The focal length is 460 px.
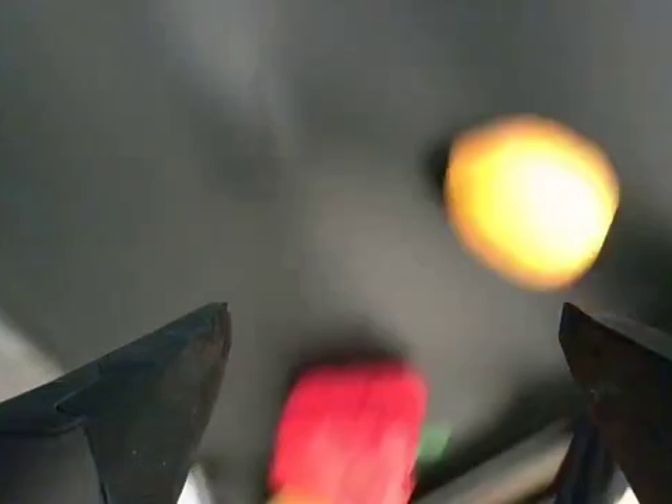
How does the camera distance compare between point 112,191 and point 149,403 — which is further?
point 112,191

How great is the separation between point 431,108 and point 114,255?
0.578 feet

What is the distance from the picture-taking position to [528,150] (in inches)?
7.45

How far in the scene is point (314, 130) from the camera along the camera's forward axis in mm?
222

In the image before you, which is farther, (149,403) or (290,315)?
(290,315)

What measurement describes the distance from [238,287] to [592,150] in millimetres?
202

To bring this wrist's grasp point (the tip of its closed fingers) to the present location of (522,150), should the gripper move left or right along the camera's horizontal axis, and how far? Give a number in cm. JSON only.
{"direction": "right", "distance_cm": 6.3}

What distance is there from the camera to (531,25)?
0.210m

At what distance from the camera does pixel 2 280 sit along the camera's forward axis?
239 millimetres

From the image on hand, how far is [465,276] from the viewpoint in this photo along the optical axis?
251 millimetres

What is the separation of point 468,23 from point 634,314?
19.8 centimetres

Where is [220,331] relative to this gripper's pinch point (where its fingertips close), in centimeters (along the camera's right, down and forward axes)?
(-4.3, -0.1, -0.7)

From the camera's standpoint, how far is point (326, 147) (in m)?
0.225

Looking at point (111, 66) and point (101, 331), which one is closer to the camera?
point (111, 66)

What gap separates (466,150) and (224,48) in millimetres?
120

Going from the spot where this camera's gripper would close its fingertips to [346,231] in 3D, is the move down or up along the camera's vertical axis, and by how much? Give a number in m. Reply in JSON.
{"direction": "up", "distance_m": 0.029}

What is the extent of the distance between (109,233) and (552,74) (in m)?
0.234

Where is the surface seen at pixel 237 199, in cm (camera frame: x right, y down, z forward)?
(-4.9, -2.6, 23.1)

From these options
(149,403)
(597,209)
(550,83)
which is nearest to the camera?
(149,403)

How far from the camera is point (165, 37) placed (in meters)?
0.206

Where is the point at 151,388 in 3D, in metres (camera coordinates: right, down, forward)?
(-0.029, 0.022, 0.075)

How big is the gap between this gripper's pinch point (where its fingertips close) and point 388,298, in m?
0.145

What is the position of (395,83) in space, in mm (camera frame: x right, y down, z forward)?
(29, -81, 216)

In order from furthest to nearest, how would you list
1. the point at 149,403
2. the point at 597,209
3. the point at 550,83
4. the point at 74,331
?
the point at 74,331 > the point at 550,83 > the point at 597,209 > the point at 149,403

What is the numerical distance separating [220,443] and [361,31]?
0.795 ft

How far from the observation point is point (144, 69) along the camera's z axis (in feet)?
0.690

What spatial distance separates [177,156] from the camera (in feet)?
0.732
